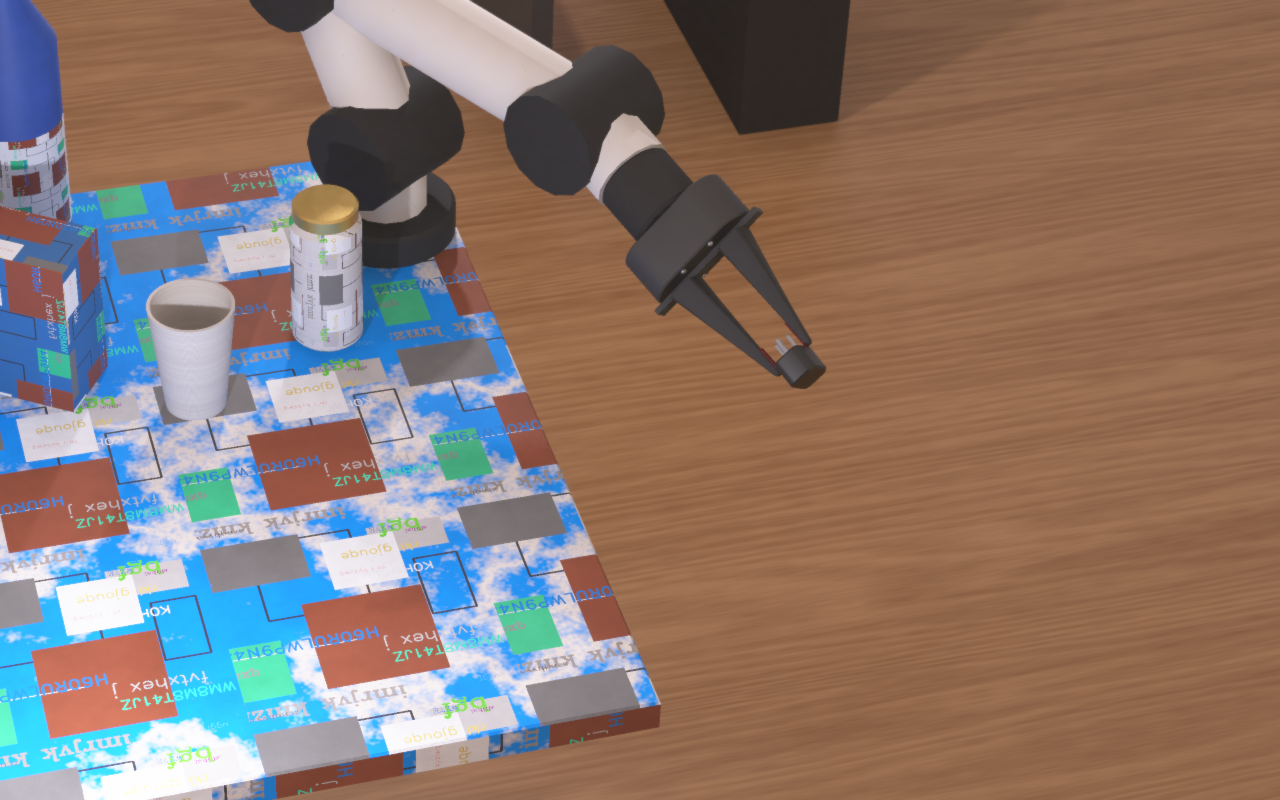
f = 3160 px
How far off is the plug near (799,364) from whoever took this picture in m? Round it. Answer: The plug near (799,364) appears at a camera distance of 2.7 m.
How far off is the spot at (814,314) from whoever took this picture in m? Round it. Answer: The spot at (814,314) appears at a camera distance of 4.4 m.
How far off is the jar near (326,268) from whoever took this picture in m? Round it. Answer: The jar near (326,268) appears at a camera distance of 2.8 m.
